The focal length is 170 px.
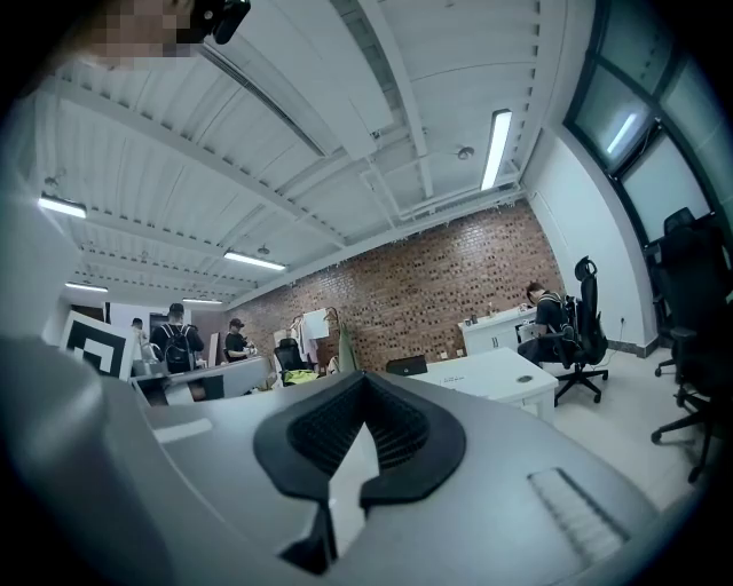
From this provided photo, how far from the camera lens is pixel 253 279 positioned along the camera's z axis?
13.881 feet

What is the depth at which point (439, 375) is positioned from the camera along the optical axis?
796 millimetres

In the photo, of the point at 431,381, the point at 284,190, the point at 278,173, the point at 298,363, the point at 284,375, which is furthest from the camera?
the point at 298,363

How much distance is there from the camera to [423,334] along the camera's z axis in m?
2.53

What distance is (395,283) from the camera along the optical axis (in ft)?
9.20

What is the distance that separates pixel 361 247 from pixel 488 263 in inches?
83.93

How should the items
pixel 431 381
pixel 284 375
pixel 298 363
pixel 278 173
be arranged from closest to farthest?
1. pixel 431 381
2. pixel 278 173
3. pixel 284 375
4. pixel 298 363

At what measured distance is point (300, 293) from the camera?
361.8 cm

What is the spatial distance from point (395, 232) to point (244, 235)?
2535 millimetres

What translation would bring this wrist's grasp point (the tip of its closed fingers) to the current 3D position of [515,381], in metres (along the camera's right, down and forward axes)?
(0.553, 0.292, 0.364)

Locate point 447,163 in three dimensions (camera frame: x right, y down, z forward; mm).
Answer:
(1044, -1623, 1844)

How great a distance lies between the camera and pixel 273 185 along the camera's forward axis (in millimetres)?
1722

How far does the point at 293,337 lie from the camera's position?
9.634 feet

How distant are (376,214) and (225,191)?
219.5 centimetres

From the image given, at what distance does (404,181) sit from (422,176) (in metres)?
0.25

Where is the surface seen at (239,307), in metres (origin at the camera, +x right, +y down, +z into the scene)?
(-3.942, 0.609, 4.659)

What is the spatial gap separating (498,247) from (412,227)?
1.38 metres

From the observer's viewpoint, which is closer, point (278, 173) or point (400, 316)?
point (278, 173)

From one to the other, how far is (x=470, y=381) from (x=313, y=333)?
8.628 ft

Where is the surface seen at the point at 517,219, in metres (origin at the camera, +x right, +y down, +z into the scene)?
(2.351, -1.076, 2.100)

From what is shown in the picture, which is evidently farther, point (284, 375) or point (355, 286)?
point (355, 286)

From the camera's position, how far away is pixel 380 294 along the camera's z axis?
9.456 ft

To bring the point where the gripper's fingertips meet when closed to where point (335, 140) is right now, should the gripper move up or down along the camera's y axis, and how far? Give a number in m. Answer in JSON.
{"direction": "up", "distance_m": 1.276}

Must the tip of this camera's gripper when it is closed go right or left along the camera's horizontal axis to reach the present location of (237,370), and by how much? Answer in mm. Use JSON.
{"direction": "left", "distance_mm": 111}

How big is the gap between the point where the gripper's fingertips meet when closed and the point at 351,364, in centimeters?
267.7

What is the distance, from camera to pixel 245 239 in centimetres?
253.9
